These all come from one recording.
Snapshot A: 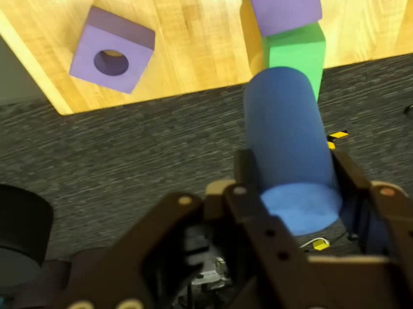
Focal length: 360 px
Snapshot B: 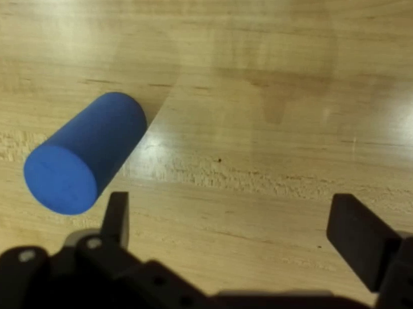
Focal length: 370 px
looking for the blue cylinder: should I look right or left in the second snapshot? left
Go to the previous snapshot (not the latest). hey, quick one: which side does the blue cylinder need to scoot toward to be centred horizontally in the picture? left
